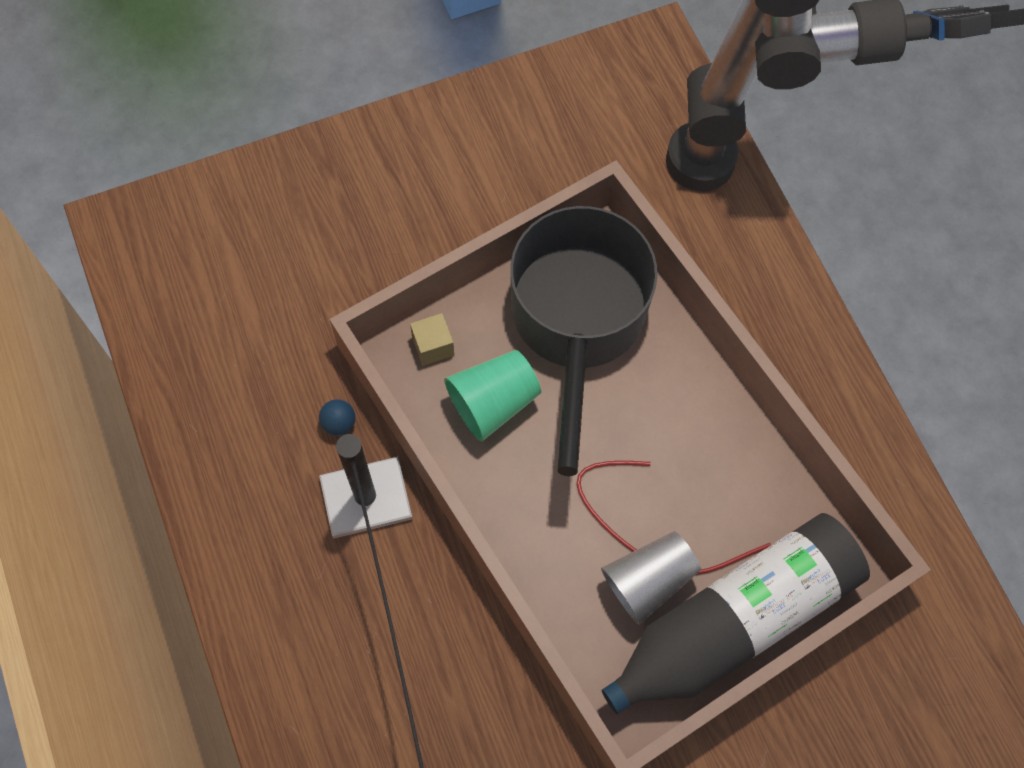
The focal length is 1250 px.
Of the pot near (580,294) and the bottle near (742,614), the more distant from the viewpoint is the pot.
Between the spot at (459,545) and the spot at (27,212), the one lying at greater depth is the spot at (27,212).
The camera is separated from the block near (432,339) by 5 feet.
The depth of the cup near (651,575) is 4 feet.
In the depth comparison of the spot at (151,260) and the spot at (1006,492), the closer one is the spot at (151,260).
